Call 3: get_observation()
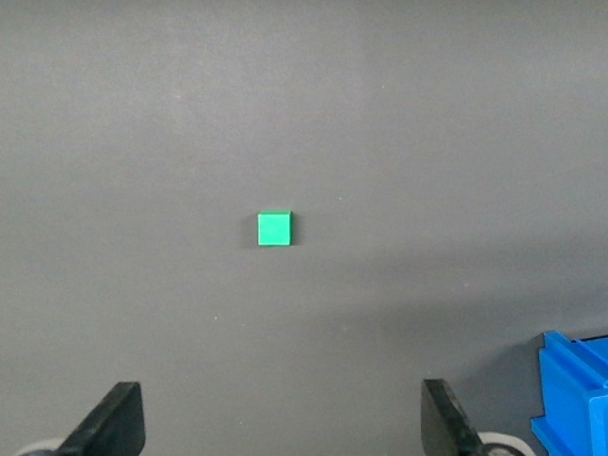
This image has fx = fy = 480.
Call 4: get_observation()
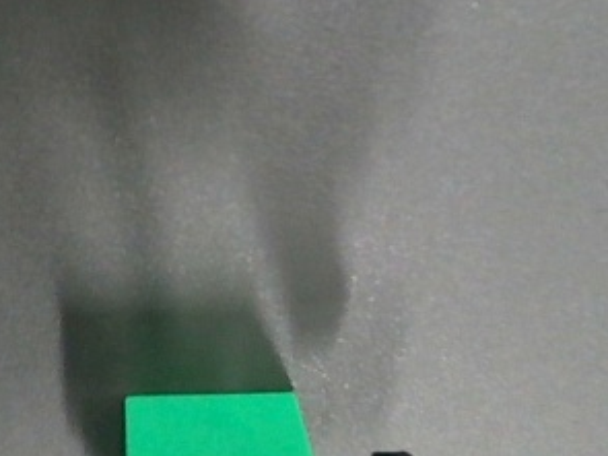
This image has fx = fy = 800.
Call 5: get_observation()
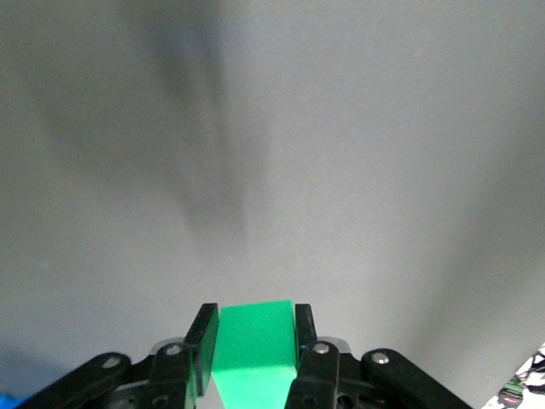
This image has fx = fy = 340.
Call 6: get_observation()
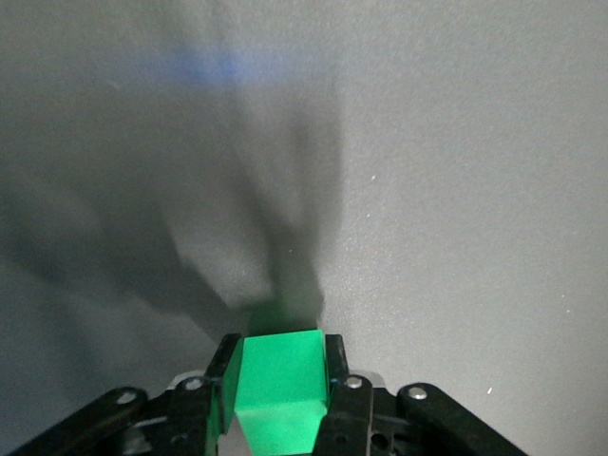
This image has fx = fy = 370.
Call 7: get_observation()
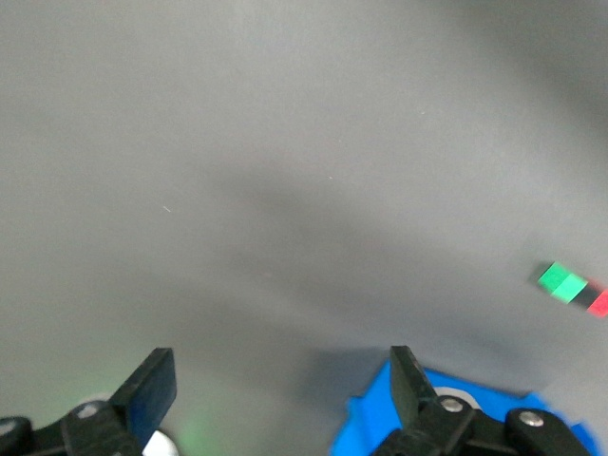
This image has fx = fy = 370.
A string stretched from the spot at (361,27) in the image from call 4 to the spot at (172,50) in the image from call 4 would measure 3 centimeters.
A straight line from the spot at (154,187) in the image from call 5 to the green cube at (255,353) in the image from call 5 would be 16 centimeters long.
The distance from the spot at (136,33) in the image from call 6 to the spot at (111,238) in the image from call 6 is 7 centimeters.
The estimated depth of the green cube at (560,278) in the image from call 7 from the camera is 52 centimeters.
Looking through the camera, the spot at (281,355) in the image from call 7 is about 57 centimeters away.
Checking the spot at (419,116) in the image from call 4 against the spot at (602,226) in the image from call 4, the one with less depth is the spot at (419,116) in the image from call 4.
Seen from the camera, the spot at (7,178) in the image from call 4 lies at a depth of 12 centimeters.
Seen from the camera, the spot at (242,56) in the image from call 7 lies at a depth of 40 centimeters.
